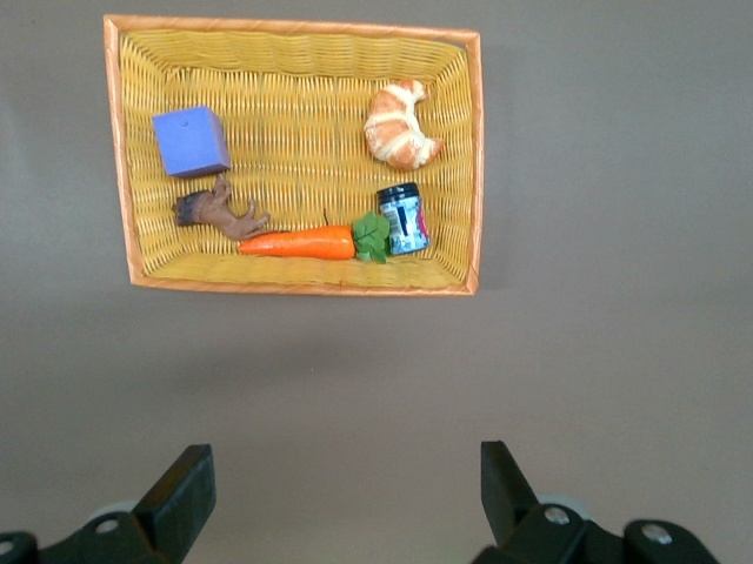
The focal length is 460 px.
lateral and vertical end effector move to the croissant: Right: 0.033 m, up: 0.179 m.
the croissant distance to camera: 0.510 m.
